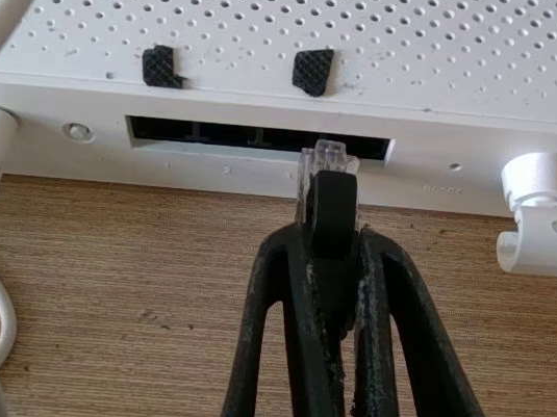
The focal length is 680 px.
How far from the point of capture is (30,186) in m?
0.19

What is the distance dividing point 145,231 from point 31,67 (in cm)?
5.0

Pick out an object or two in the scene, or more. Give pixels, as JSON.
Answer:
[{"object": "ethernet cable", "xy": [331, 208]}]

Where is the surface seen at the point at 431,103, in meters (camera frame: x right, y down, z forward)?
(0.035, -0.024, 0.158)

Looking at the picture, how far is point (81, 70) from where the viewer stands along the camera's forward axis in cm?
15.9

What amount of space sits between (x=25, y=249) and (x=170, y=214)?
0.04 meters

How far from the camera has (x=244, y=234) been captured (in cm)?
18.4

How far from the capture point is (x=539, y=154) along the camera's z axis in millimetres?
163

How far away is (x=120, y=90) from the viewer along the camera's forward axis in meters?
0.16

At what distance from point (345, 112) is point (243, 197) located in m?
0.05

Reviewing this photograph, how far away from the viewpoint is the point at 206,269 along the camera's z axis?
6.97 inches

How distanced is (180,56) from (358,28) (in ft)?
0.14

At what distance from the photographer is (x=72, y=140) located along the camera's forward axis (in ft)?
0.57

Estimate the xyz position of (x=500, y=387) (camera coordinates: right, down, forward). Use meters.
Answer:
(0.055, 0.045, 0.165)

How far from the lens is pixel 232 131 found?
0.569 ft
